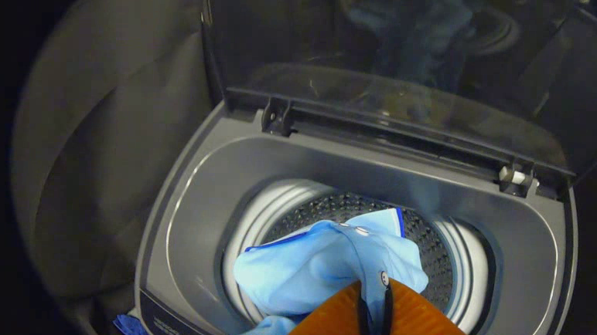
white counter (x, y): Not visible.
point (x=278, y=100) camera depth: 9 in.
